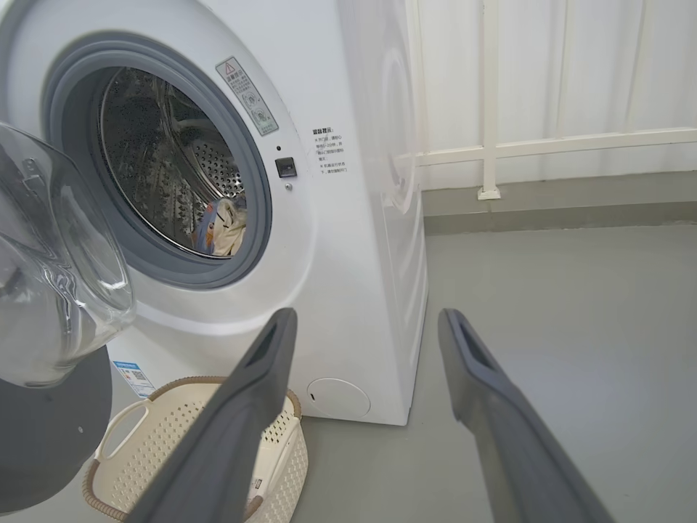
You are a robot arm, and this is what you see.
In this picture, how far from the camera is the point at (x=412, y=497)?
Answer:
0.485 metres
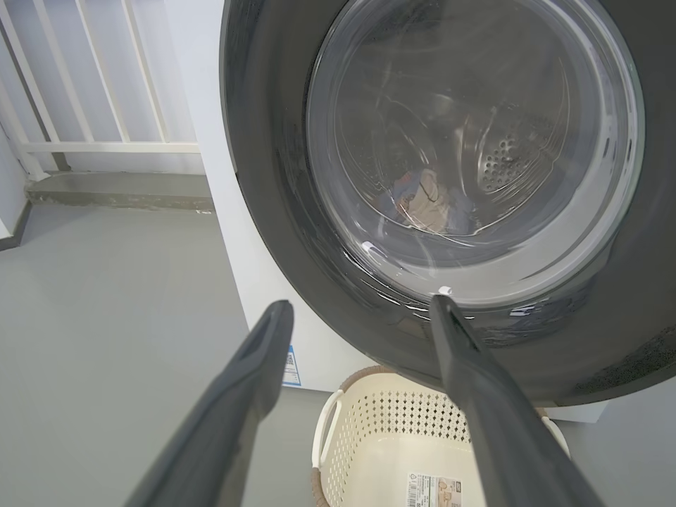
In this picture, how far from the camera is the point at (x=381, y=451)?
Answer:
0.541 metres
